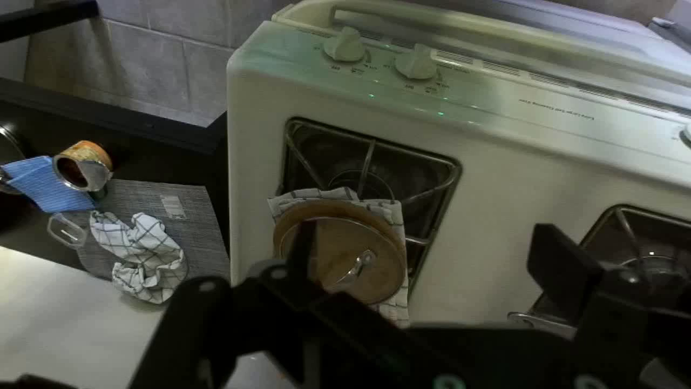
the stove at (496, 200) range from camera (centimeters) ... 47
farther item, the spot at pixel (170, 54) vs the spot at pixel (432, 59) ... spot at pixel (170, 54)
the spot at pixel (632, 251) depth value (centimeters) ... 47
the spot at pixel (393, 107) z-depth (centimeters) ... 43
the spot at pixel (483, 283) observed depth (centimeters) ... 56
